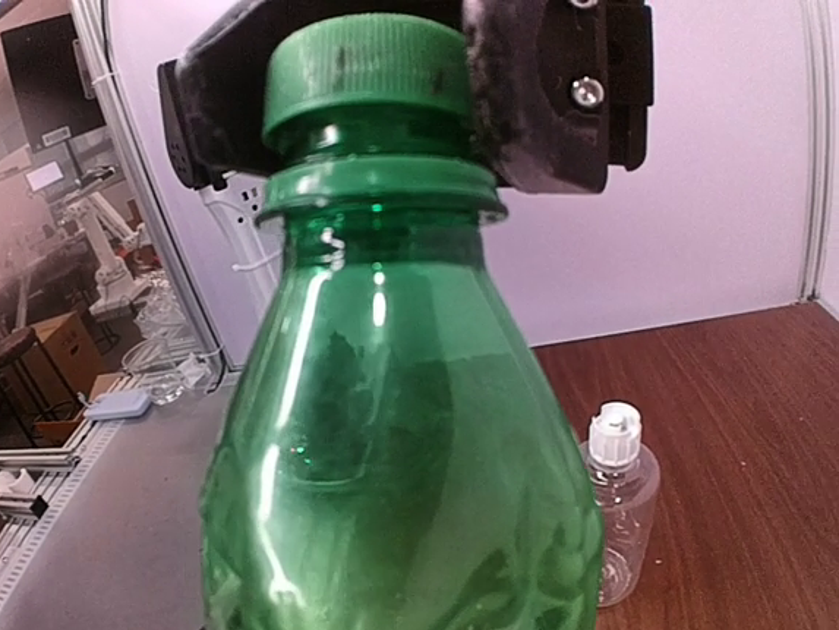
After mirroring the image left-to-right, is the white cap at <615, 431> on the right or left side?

left

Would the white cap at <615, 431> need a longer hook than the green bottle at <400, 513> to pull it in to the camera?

yes

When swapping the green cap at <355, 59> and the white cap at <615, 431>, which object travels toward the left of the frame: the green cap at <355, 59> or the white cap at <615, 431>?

the white cap

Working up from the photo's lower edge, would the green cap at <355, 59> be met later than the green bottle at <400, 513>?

yes

